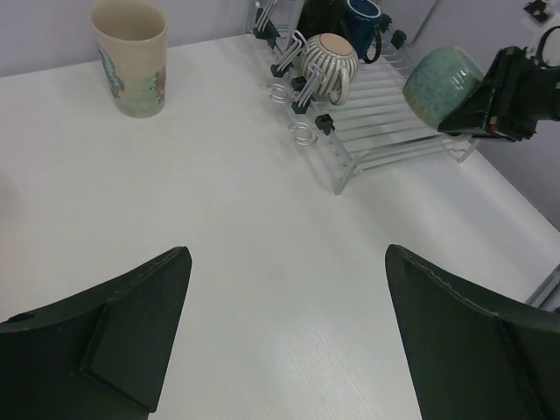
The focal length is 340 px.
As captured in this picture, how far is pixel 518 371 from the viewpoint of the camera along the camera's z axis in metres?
0.06

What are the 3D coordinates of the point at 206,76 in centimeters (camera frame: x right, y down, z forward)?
(-14.1, -24.2, 61.3)

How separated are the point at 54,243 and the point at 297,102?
399mm

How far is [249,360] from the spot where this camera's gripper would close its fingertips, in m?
0.29

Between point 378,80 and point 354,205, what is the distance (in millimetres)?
341

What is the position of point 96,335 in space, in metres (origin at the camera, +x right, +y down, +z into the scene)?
(-0.044, 0.029, 0.079)

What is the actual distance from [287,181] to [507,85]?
30.9 cm

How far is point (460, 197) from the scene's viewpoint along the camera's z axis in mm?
620

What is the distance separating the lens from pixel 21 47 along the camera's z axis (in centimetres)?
49.5

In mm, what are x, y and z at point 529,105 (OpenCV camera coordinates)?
(279, -120, 385)

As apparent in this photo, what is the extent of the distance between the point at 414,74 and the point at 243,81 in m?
0.30

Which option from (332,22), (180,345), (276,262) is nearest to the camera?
(180,345)

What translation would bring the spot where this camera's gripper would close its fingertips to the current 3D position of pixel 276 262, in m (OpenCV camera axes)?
(-0.011, 0.052, 0.315)

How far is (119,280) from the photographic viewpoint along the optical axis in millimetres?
103

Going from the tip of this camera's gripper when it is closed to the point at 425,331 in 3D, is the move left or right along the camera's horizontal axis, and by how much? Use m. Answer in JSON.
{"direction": "right", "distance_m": 0.043}

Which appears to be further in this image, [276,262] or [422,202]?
[422,202]

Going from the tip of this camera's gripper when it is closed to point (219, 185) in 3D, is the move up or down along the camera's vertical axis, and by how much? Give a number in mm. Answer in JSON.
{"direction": "up", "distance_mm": 57}

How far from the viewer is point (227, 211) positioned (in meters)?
0.48

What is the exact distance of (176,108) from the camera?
1.833 feet

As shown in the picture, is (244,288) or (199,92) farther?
(199,92)

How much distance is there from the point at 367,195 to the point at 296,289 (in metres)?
0.21

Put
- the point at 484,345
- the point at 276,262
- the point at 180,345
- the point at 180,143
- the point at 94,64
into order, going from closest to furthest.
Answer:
the point at 484,345, the point at 180,345, the point at 276,262, the point at 180,143, the point at 94,64

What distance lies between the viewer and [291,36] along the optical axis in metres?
0.57

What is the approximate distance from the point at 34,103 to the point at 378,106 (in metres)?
0.59

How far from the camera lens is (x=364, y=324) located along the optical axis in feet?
1.48

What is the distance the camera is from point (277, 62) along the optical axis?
1.956 feet

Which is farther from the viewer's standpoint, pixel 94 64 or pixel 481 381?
pixel 94 64
